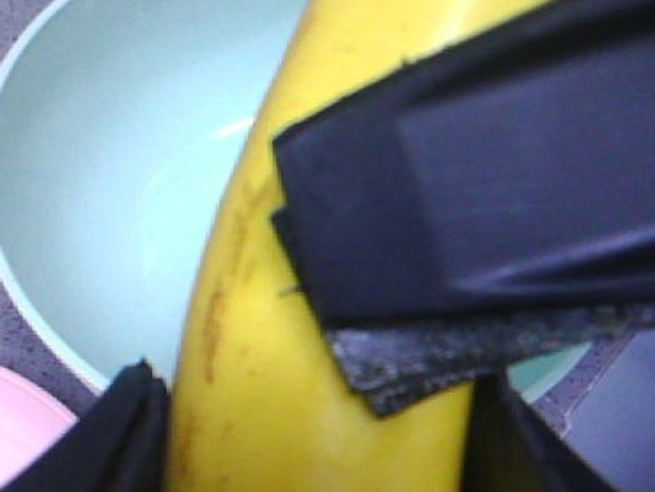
closer to viewer the spot at pixel x=314, y=87 vs the spot at pixel x=78, y=71 ... the spot at pixel x=314, y=87
camera depth of the green bowl at x=115, y=161 ... 0.322 m
depth of the spot at pixel x=546, y=126 ... 0.075 m
depth of the spot at pixel x=133, y=2 ... 0.299 m
the spot at pixel x=296, y=365 distance to camera ... 0.097 m
depth of the spot at pixel x=342, y=452 ... 0.097 m
the spot at pixel x=379, y=0 depth estimate ... 0.104 m
